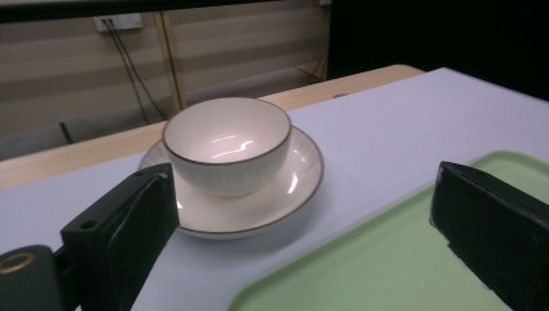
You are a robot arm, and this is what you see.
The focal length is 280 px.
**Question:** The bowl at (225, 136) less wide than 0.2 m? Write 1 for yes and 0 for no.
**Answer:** 1

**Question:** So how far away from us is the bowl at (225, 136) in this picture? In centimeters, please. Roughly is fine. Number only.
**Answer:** 29

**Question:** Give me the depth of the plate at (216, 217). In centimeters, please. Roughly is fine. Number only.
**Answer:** 25

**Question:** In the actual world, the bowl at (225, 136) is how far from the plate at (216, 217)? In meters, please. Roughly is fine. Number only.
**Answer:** 0.09

